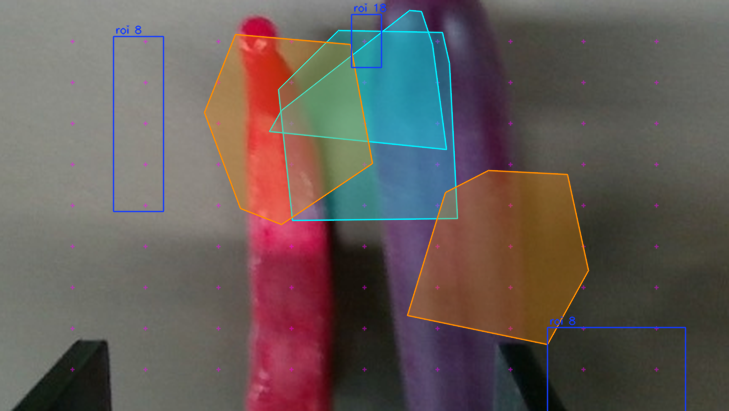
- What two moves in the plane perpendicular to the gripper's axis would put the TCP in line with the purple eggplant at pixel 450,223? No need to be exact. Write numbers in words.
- Right four centimetres, up three centimetres.
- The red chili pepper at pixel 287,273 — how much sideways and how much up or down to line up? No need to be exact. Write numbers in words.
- Left one centimetre, up zero centimetres.
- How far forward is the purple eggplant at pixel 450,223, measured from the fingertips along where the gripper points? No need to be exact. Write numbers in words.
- Two centimetres.
